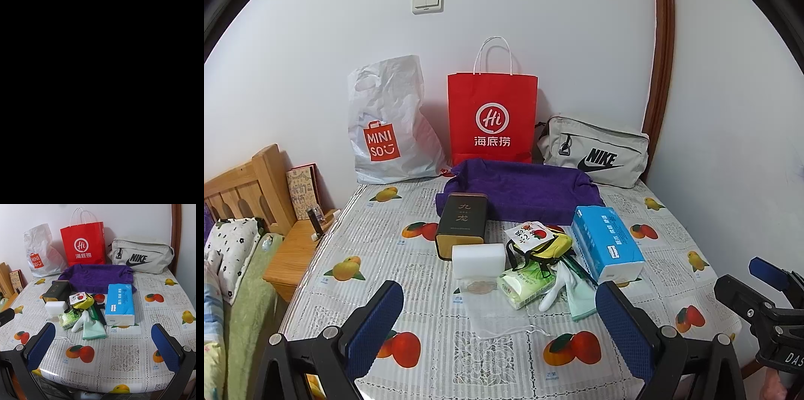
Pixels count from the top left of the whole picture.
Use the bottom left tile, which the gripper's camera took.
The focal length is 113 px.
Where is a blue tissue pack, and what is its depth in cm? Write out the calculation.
Pixel: (120, 304)
Edges: (105, 304), (133, 304)
Apparent span = 133 - 105 = 28 px
Actual span ~ 8.8 cm
Depth = focal length * actual span / apparent span = 113 * 8.8 / 28 = 35.5 cm
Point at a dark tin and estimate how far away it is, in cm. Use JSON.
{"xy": [58, 292], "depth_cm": 42.1}
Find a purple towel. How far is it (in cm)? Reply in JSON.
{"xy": [97, 277], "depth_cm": 59.0}
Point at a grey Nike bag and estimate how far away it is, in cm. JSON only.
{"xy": [139, 257], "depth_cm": 56.3}
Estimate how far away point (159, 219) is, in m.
0.570
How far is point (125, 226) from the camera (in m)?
0.628
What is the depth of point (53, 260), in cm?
60.5
